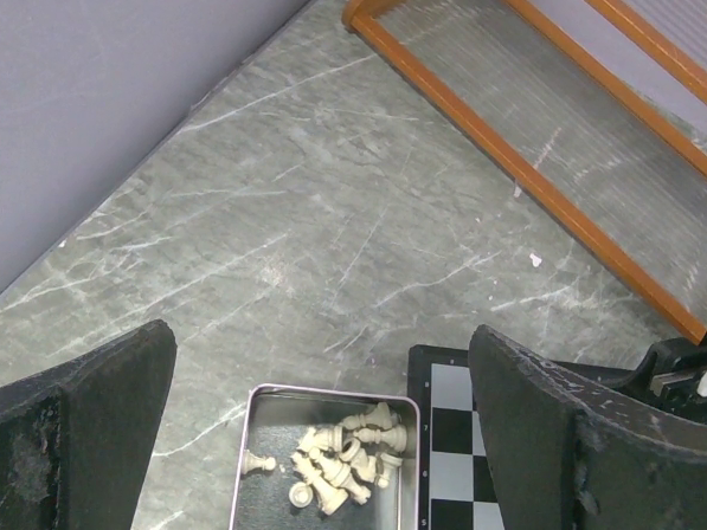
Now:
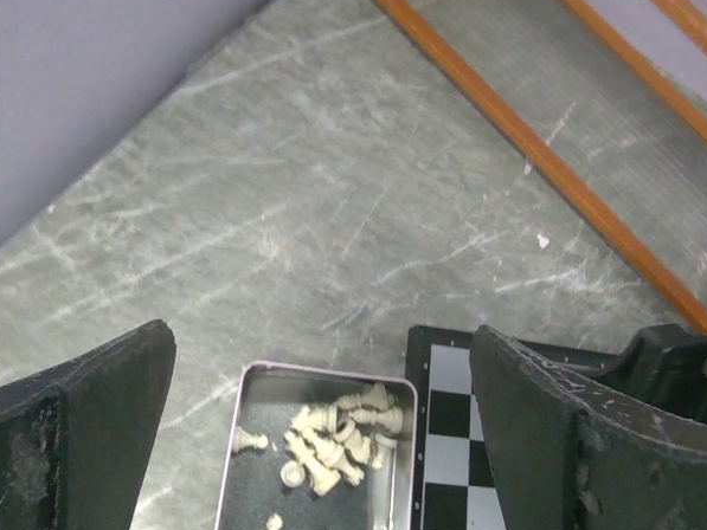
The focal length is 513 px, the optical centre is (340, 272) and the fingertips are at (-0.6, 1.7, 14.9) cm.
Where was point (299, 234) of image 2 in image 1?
[300, 261]
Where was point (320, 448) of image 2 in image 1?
[327, 468]
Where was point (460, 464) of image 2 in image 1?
[464, 480]
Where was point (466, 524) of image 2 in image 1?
out of view
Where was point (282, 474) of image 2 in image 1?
[290, 495]
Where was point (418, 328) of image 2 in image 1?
[418, 347]
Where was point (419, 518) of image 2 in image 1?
out of view
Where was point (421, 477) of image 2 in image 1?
[426, 494]
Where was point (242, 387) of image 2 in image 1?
[249, 410]
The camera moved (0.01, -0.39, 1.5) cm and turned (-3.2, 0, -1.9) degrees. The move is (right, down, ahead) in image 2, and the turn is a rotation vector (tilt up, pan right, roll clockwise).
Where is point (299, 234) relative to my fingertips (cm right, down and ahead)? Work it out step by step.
In image 1: (300, 261)
Lens distortion: small
Without the rotation = (300, 261) rotated by (3.2, 0, 1.9) degrees = (301, 231)
Disparity in y = 231 - 234 = -3 px, too small to triangulate
Estimated depth ~ 40.3 cm
Right of the camera = (x - centre x) * depth / focal length = (299 - 340) * 40.3 / 513 = -3.2 cm
Down from the camera = (y - centre y) * depth / focal length = (234 - 272) * 40.3 / 513 = -3.0 cm
From the fingertips = (right, down, depth) - fingertips = (-3.2, -3.0, 40.3) - (-0.6, 1.7, 14.9) = (-2.6, -4.7, 25.4) cm
Would the fingertips close on that exact spot? no
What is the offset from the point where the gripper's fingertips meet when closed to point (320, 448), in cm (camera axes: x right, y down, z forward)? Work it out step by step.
In image 1: (327, 468)
Lens distortion: small
Without the rotation = (327, 468) rotated by (3.2, 0, 1.9) degrees = (321, 435)
Disparity in y = 435 - 448 = -13 px
Pixels from centre = 435 - 272 = 163 px
Depth = (focal length * move down - pixels from centre * move ahead) / disparity = (513 * (-0.39) - 163 * 1.5) / (-13) = (-200.07 - 244.5) / (-13) = -444.57 / (-13) = 34.2 cm
Right of the camera = (x - centre x) * depth / focal length = (320 - 340) * 34.2 / 513 = -1.3 cm
Down from the camera = (y - centre y) * depth / focal length = (448 - 272) * 34.2 / 513 = 11.7 cm
From the fingertips = (right, down, depth) - fingertips = (-1.3, 11.7, 34.2) - (-0.6, 1.7, 14.9) = (-0.7, 10.0, 19.3) cm
Would the fingertips close on that exact spot? no
